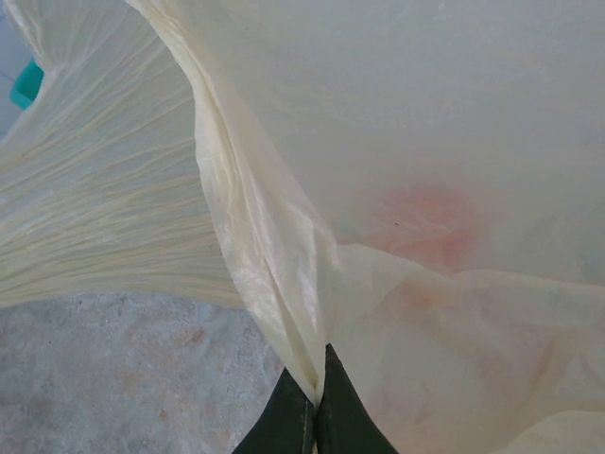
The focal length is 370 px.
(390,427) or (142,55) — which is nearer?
(390,427)

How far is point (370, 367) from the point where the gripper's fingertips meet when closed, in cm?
12.7

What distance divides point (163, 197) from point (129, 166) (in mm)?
48

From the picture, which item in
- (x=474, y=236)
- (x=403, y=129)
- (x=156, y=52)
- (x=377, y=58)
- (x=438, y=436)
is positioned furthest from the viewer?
(x=156, y=52)

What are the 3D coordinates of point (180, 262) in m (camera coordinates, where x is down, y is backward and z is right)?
(0.028, -0.293, -0.100)

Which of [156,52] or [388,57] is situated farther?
[156,52]

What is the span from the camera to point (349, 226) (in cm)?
23.6

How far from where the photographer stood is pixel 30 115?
363 mm

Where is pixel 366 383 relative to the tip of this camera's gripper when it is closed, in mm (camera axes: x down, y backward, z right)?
(53, -112, 32)

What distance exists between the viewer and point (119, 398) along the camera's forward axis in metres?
0.306

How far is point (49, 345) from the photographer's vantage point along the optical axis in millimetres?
370

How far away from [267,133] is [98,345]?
0.253m

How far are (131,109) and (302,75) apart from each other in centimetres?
16.3

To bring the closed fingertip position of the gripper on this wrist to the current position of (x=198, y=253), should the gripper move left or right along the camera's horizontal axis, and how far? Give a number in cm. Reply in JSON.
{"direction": "left", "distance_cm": 8.6}

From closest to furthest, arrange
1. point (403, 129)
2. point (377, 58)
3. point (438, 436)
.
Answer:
point (438, 436) → point (403, 129) → point (377, 58)

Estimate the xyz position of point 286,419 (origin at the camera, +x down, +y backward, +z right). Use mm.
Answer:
(31, -59, -3)

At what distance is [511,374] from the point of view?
0.191 m

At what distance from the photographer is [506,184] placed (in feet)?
0.738

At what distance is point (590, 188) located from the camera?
8.30 inches

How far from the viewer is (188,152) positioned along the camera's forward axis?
12.03 inches

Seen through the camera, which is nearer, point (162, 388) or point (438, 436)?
point (438, 436)

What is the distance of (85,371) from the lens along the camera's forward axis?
0.335 m

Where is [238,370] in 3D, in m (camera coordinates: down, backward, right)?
(0.105, -0.271, -0.050)

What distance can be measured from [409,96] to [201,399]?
0.267 m

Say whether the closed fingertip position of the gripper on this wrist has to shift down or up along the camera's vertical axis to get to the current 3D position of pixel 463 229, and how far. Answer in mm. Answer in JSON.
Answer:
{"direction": "up", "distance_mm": 34}

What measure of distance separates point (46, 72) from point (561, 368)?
0.499m

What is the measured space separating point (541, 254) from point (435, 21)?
0.600 ft
